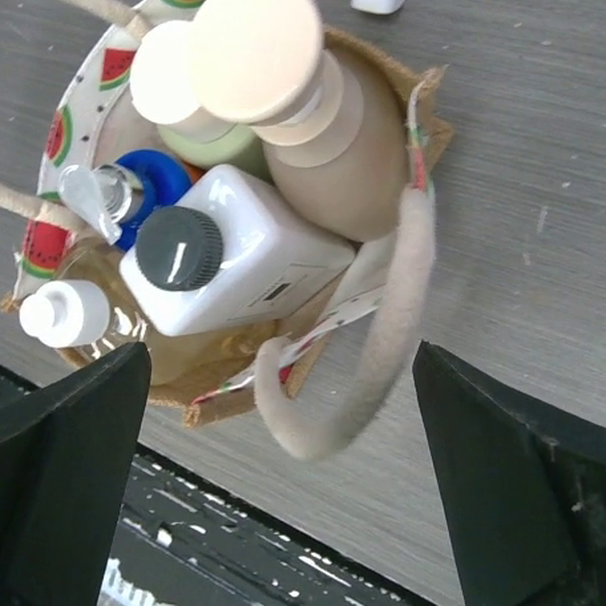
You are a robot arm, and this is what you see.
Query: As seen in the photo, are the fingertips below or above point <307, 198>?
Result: below
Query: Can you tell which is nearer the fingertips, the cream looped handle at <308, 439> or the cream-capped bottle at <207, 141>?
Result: cream looped handle
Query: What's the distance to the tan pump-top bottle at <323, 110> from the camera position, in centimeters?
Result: 18.9
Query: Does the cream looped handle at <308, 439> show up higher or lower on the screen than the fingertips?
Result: lower
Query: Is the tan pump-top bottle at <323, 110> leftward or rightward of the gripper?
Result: right
